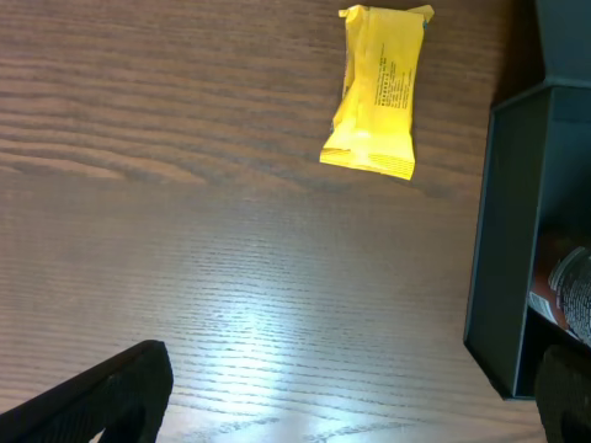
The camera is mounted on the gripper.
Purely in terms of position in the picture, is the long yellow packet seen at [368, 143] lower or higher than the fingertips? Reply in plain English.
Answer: The long yellow packet seen at [368, 143] is higher in the picture.
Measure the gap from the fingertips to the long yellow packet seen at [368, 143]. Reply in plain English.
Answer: The gap between the jaw tips and the long yellow packet seen at [368, 143] is about 19.5 cm.
